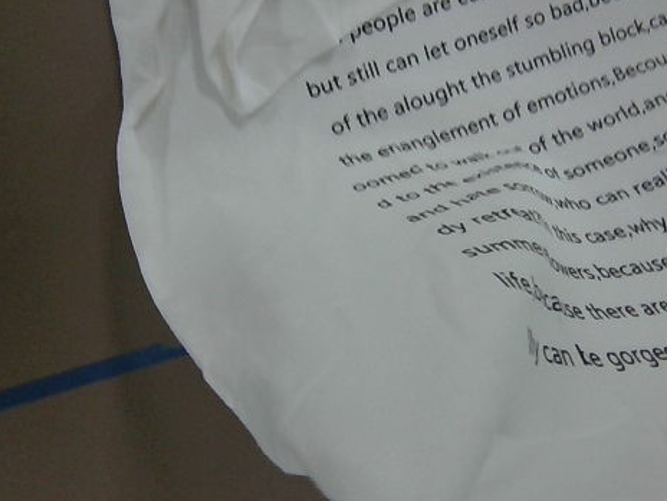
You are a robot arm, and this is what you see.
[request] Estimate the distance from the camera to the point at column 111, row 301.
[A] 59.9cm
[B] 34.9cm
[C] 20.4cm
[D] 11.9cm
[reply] B
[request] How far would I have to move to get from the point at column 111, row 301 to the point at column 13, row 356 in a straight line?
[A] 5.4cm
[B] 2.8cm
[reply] A
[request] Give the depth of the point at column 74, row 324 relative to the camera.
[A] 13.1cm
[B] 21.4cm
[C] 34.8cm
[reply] C
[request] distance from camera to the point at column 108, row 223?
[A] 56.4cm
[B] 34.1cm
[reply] B
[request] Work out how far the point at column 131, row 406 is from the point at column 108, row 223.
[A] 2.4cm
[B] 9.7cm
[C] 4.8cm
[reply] B
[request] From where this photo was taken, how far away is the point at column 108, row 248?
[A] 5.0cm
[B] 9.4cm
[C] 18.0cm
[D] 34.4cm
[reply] D
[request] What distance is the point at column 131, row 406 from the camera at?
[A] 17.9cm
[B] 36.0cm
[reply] B
